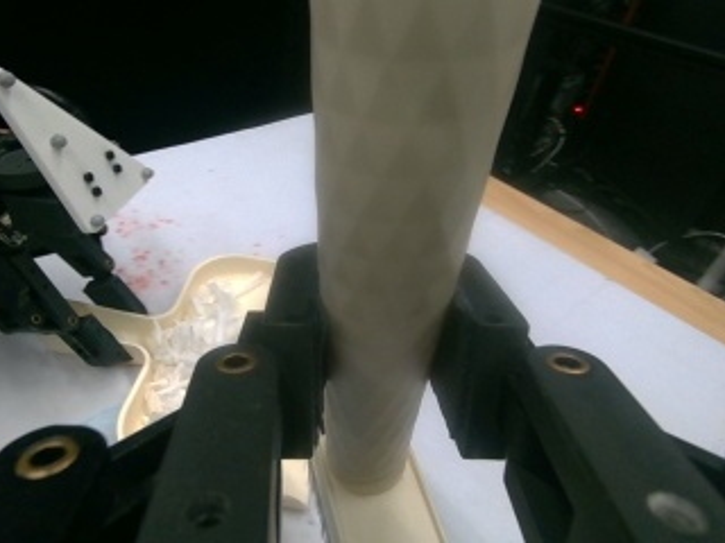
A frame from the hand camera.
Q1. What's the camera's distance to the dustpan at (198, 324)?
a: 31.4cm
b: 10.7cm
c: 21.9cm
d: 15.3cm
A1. a

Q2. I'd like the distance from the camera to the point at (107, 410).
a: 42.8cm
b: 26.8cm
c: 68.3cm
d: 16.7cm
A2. b

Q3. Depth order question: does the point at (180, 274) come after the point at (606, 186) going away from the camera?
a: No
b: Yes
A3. a

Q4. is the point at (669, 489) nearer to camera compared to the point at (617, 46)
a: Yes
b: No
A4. a

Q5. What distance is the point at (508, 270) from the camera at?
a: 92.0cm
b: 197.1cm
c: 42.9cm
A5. c

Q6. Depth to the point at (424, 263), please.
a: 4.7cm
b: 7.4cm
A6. b

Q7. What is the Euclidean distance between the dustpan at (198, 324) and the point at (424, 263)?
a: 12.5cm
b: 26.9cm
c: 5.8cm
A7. b

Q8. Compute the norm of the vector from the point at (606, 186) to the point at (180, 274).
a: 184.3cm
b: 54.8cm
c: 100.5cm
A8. a

